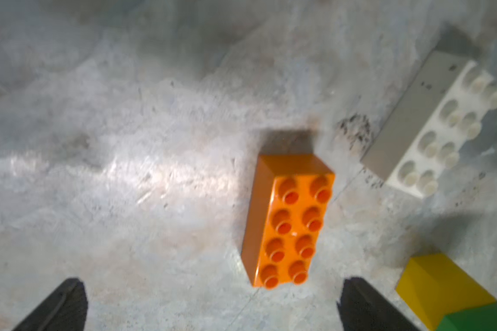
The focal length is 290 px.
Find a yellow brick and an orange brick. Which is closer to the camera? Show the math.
Yellow brick: at (438, 289), depth ≈ 18.7 cm
Orange brick: at (294, 180), depth ≈ 13.0 cm
Comparison: 13.0 < 18.7
Answer: orange brick
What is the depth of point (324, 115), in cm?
14.4
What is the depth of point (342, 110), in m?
0.146
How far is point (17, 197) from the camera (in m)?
0.120
